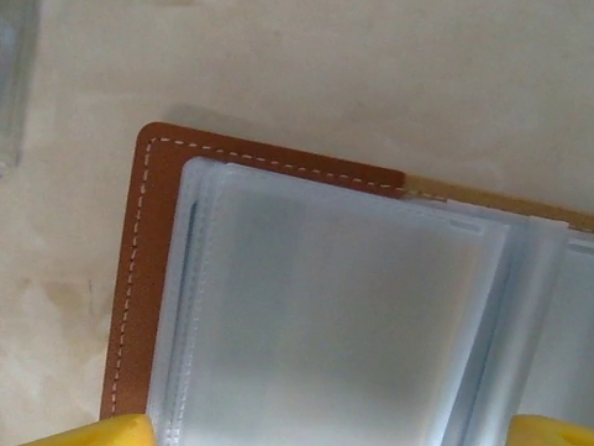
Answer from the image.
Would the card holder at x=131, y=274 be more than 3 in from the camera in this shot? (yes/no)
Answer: yes
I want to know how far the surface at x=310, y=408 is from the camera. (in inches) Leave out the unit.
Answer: 4.1
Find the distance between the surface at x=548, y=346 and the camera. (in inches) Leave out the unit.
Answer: 3.7
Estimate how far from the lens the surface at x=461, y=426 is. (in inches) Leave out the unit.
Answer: 3.9
